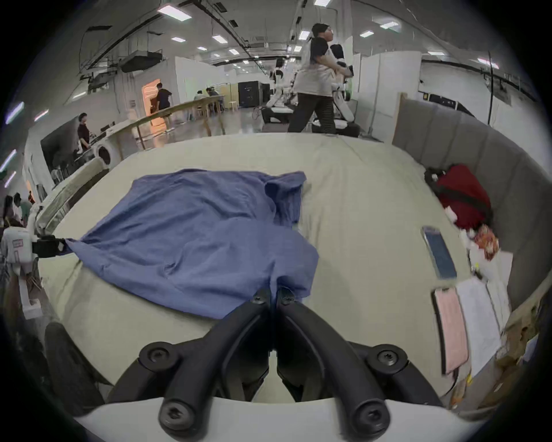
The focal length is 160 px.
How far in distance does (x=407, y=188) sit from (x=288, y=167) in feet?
1.328

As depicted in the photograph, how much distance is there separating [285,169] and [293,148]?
212mm

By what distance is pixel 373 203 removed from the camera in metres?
0.356

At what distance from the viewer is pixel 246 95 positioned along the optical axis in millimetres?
5722

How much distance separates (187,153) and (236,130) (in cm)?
300.9

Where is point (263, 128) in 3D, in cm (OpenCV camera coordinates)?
(-25.4, -186.8, 294.9)

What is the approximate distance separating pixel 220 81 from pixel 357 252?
819.6 centimetres

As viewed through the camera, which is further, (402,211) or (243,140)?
(243,140)

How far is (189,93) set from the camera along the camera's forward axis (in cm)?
478.4

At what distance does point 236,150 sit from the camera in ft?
2.093

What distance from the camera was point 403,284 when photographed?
20.4 cm

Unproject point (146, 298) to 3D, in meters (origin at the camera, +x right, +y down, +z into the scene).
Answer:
(-0.181, 0.108, 0.164)

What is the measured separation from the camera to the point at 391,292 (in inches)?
7.81

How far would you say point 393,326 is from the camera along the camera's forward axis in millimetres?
160

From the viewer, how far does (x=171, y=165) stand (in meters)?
0.581

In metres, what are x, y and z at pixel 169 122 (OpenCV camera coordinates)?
(-4.285, -3.992, 4.872)

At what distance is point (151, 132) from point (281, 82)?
5.650 meters

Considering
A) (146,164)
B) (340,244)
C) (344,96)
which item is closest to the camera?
(340,244)

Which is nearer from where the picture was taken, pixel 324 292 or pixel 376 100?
pixel 324 292

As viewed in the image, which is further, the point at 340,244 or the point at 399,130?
the point at 399,130

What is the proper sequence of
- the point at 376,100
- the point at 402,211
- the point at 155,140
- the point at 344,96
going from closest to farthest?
the point at 402,211 < the point at 344,96 < the point at 376,100 < the point at 155,140

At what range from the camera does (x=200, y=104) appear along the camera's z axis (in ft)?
4.366

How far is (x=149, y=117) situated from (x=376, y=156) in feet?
7.388
